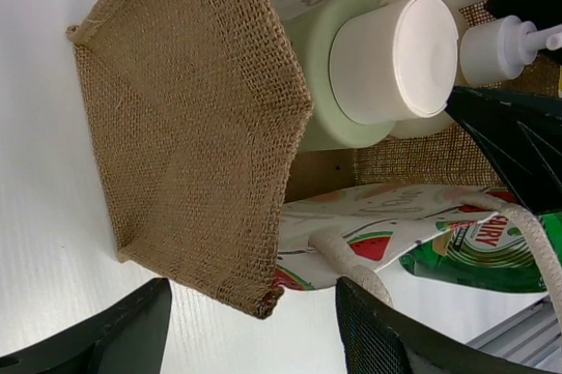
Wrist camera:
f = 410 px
(1) Left/right offset of the canvas bag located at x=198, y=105 with respect to the end effector? Report lengths in centimeters. No need to be exact.
Solution: My estimate is 2cm to the left.
(2) Ignoring left-right and up-down, how far ahead of the fingers along the tool axis is the dark green bottle? Report lengths in centimeters. No need to be exact.
Solution: 13cm more.
(3) How far must the jaws travel forward to reach the level of the canvas bag? Report lengths in centimeters. No need to be exact.
Solution: That'd be 6cm.
(4) The dark green bottle: left or right of the hand?
Solution: I'd say right.
